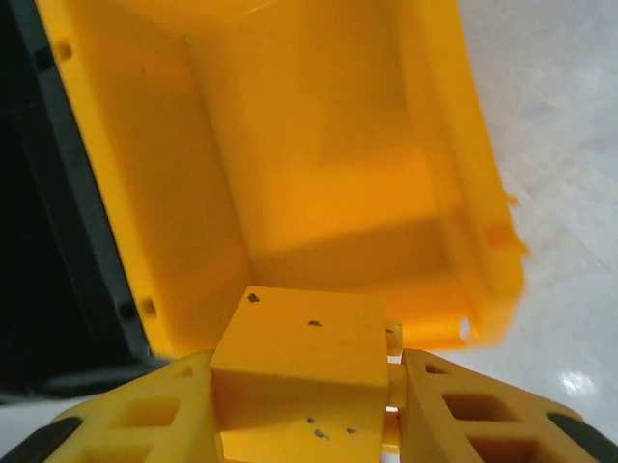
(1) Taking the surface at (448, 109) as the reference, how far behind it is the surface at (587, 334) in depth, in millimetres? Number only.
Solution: 72
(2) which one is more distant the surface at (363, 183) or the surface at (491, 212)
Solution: surface at (363, 183)
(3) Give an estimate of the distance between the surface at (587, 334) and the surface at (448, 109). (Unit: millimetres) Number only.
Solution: 141
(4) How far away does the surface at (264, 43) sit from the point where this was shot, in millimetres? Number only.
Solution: 181
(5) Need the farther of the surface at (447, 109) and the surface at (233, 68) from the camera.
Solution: surface at (233, 68)
